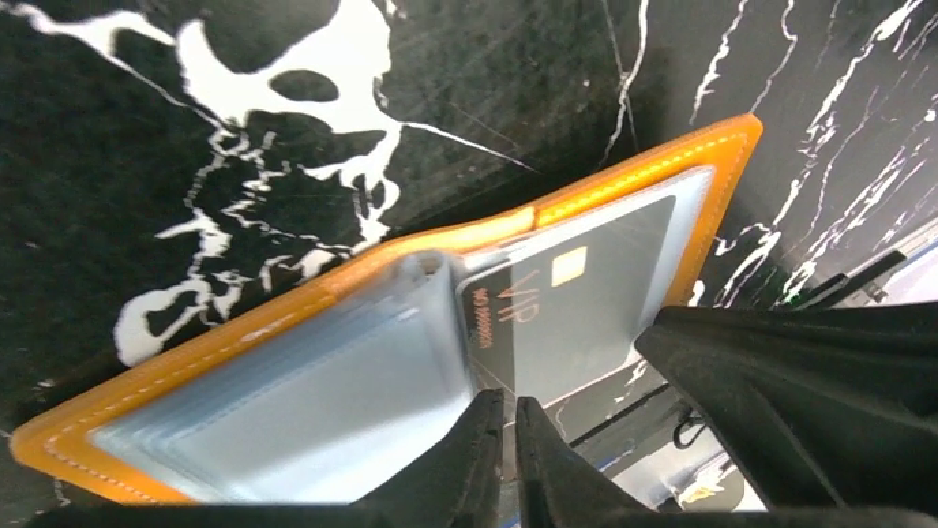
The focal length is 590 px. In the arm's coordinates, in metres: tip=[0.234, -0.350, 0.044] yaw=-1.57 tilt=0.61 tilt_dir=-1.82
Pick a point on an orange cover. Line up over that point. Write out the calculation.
Orange cover: at (55, 449)
Going straight down, the gripper lands at: (480, 368)
Gap right in the picture ≈ -0.080 m
Gap up in the picture ≈ 0.040 m, after correcting for the viewing angle (in raw pixels, the point is below the landing spot)
Picture right, in the arm's axes = (cos(yaw), sin(yaw)) = (cos(-1.57), sin(-1.57)) = (0.001, -1.000)
Picture up, in the arm's axes = (-sin(yaw), cos(yaw)) = (1.000, 0.001)
Move = gap right × picture right + gap up × picture up = -0.080 × (0.001, -1.000) + 0.040 × (1.000, 0.001) = (0.040, 0.080) m
New position = tip + move = (0.234, -0.350) + (0.040, 0.080) = (0.274, -0.270) m
Distance to move = √(0.040² + 0.080²) = 0.089 m
Lined up before the move (within 0.02 m)? 0.089 ≥ 0.02, so no
